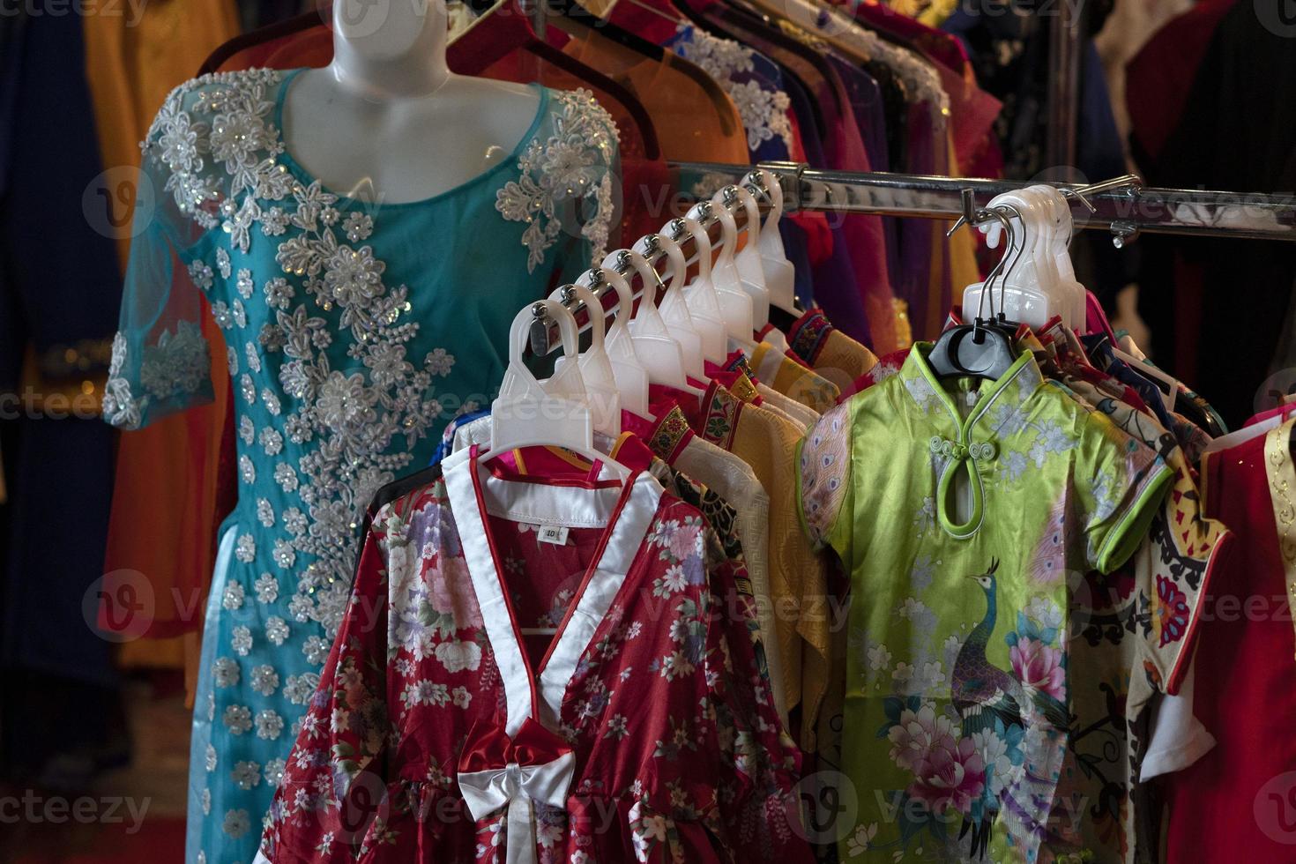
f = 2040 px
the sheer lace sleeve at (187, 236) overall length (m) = 0.3
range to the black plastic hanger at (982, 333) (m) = 1.5
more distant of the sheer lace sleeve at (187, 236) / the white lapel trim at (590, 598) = sheer lace sleeve
